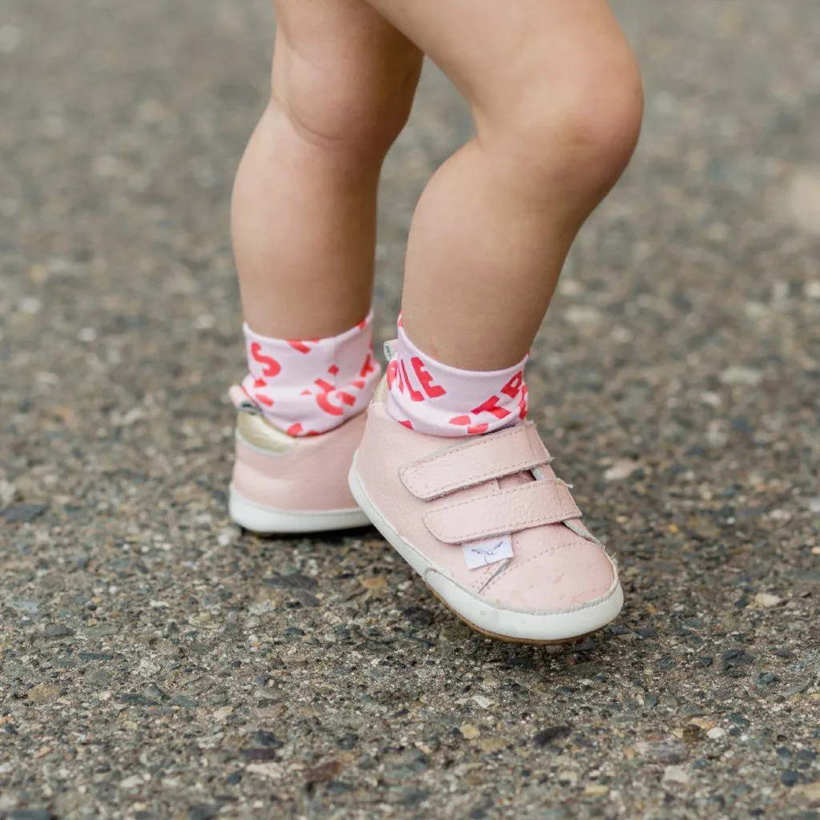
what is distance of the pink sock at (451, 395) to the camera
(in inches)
The depth is 29 in.

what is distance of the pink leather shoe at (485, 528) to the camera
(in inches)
The depth is 29 in.

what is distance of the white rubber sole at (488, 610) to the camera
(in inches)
The depth is 29 in.

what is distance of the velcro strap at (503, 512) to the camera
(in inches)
The depth is 29 in.

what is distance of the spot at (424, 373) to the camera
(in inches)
The depth is 29 in.

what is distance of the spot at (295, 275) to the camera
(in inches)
The depth is 31 in.

